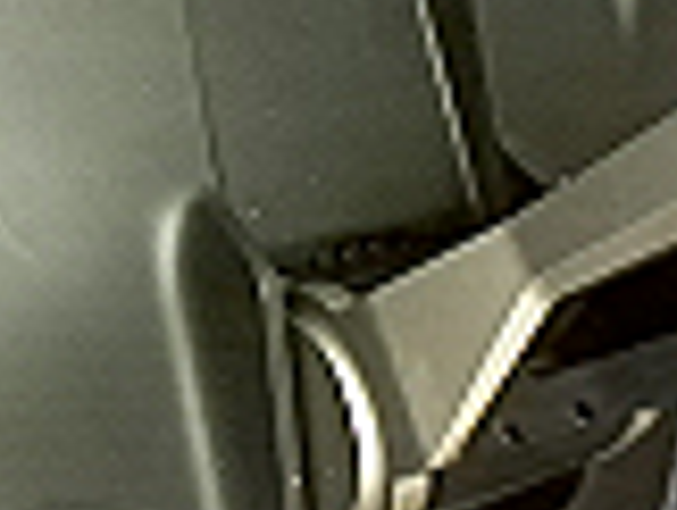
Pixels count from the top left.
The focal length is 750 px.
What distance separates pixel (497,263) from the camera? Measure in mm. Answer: The camera is 291 millimetres from pixel (497,263).
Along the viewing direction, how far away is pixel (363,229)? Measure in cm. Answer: Looks like 46.0 centimetres.
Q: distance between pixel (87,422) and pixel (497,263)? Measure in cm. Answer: Somewhere around 19.7 centimetres.
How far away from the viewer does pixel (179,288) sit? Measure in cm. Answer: Roughly 36.1 centimetres.
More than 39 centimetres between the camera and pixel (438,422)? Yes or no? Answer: No.
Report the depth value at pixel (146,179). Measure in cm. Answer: The depth is 36.1 centimetres.
